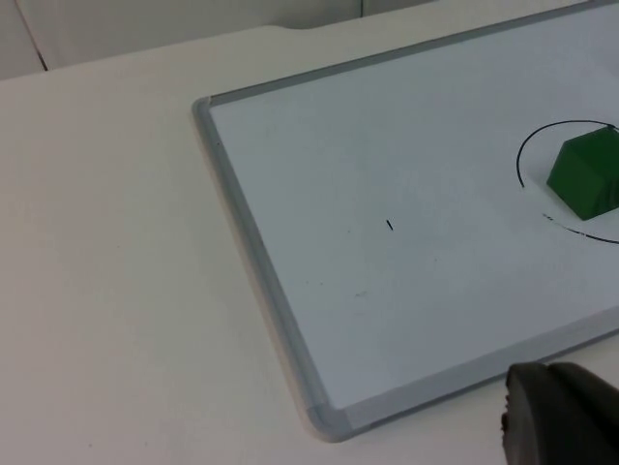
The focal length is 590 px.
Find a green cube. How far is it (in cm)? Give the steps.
Location: (583, 178)
Endpoints: (583, 136), (583, 219)
Apparent size = 219 - 136 = 83 px
Physical size ≈ 6.8 cm
Distance = focal length × physical size / apparent size = 590 × 6.8 / 83 = 48.3 cm
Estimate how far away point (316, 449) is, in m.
0.385
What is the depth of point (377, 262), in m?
0.480
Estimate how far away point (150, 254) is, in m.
0.498
